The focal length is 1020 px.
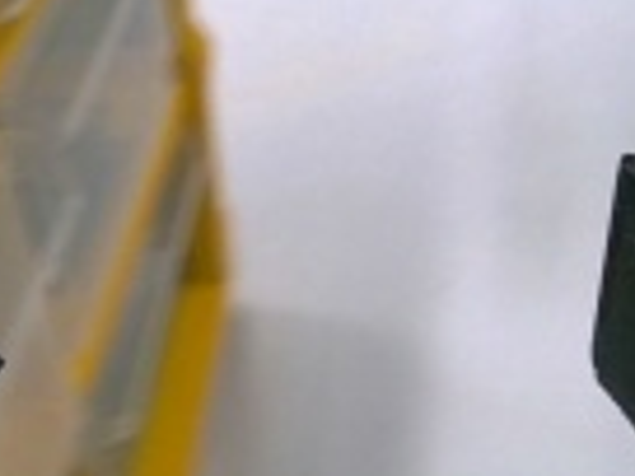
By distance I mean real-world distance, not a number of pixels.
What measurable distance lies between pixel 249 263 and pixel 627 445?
15.8cm

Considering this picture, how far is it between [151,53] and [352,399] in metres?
0.162

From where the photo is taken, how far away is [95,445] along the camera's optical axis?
0.800 feet

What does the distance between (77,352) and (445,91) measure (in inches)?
12.03

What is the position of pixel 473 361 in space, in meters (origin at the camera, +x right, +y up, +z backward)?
(0.056, -0.046, -0.389)

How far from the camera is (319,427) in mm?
370

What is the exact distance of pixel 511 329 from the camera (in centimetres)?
39.9

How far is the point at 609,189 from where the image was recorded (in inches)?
17.74

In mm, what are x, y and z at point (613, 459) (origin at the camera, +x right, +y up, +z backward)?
(99, -75, -361)

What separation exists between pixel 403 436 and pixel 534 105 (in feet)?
0.632

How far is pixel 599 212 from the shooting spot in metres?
0.441

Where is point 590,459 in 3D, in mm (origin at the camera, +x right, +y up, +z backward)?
(91, -75, -361)

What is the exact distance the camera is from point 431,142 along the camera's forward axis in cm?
47.3

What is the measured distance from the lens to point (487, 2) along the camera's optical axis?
0.546 m

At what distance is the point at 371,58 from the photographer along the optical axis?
0.516 metres

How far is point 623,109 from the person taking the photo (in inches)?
19.09

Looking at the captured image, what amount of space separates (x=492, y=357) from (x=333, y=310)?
6.3cm
